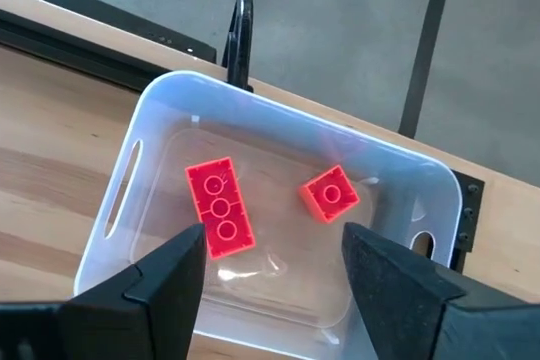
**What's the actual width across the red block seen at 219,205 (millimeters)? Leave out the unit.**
32

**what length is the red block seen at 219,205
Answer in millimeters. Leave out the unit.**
65

